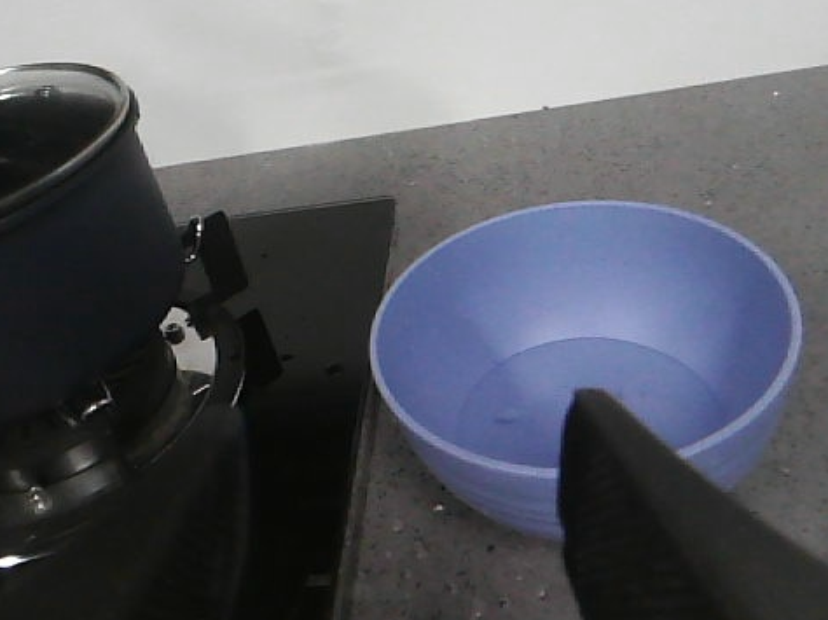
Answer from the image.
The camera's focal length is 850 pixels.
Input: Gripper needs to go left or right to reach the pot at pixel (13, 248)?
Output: Looks like left.
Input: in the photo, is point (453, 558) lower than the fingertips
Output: Yes.
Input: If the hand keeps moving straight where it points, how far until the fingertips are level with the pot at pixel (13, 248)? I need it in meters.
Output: The pot at pixel (13, 248) is 0.182 m ahead.
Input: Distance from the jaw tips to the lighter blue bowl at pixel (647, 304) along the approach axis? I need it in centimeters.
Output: Looks like 23.4 cm.
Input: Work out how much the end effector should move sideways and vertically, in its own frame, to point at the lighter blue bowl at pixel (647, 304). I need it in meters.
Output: You'd move 0.106 m right and 0.090 m down.
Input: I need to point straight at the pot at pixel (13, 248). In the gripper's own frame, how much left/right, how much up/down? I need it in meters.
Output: The gripper should go 0.135 m left and 0.042 m down.
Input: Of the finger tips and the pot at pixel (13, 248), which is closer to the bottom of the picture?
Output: The finger tips are closer to the bottom edge than the pot at pixel (13, 248).
